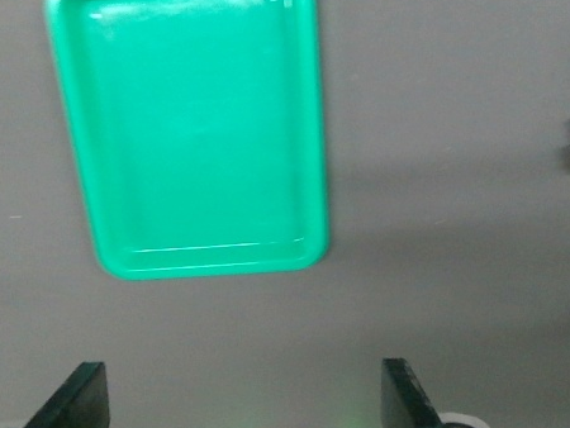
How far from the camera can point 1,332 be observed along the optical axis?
0.637 m

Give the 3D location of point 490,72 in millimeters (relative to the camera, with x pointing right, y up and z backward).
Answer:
(220, 151, -523)

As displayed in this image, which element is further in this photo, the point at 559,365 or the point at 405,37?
the point at 559,365

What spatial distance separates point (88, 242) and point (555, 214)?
55.8cm

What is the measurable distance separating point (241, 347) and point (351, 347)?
144 millimetres

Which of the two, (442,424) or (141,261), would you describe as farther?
(141,261)

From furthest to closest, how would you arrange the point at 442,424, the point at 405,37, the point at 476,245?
the point at 476,245 → the point at 405,37 → the point at 442,424

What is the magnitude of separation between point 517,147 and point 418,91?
13.1 cm

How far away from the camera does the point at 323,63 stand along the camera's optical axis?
521 millimetres

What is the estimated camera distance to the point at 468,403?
67.0 centimetres

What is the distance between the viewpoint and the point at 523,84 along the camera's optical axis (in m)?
0.527

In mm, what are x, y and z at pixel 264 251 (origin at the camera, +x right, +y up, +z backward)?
(-25, -44, -585)

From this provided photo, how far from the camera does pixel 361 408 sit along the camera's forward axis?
0.674 meters

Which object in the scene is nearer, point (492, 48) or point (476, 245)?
point (492, 48)

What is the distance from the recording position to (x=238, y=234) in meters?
0.587

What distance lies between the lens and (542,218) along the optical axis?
1.899 feet

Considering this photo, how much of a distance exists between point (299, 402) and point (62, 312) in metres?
0.336

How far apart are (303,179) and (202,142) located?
121 mm

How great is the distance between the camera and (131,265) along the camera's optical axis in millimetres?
578

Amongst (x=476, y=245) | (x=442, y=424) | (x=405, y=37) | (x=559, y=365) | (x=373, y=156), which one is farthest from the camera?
(x=559, y=365)

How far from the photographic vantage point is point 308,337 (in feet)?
2.088

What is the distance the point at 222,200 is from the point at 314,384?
0.284 meters

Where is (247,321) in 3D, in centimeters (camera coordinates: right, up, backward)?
(-4.8, -13.6, -62.8)
